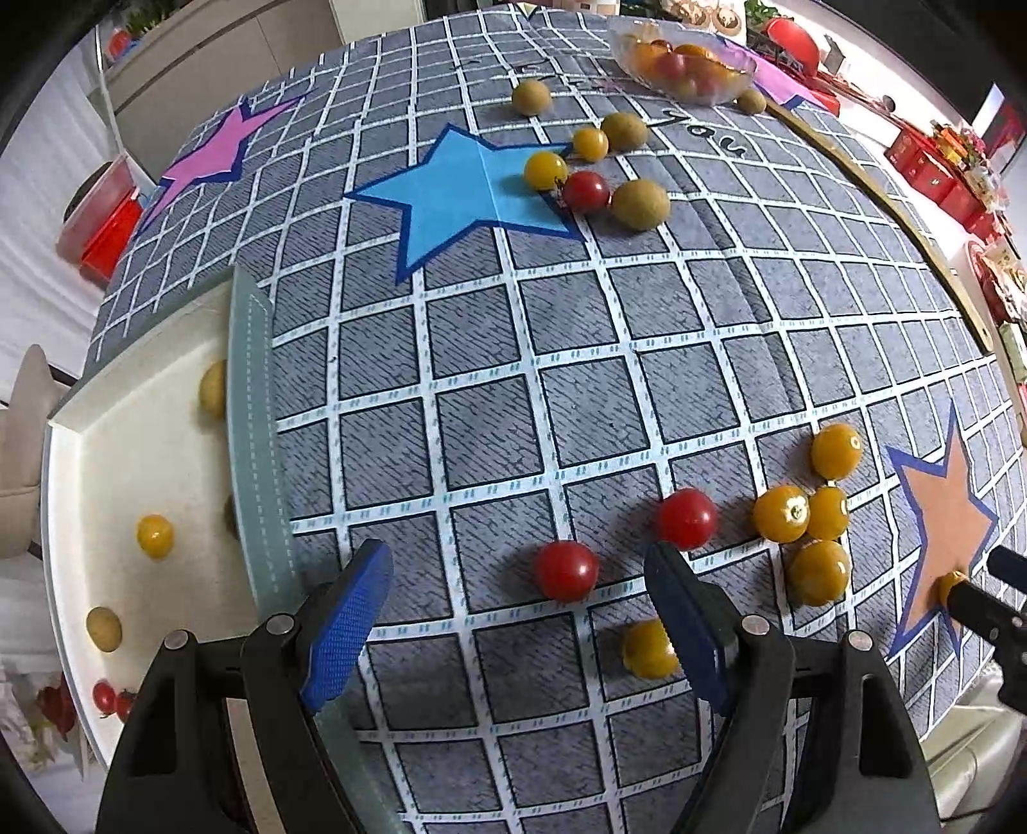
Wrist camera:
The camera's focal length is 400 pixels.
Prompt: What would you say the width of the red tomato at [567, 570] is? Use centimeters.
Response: Best guess: 2.0 centimeters.

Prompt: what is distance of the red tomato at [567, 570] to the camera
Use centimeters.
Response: Close to 11.3 centimeters.

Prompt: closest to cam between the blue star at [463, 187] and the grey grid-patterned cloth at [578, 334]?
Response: the grey grid-patterned cloth

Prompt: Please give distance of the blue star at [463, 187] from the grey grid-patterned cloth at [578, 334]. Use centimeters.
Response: I'd say 10.9 centimeters.

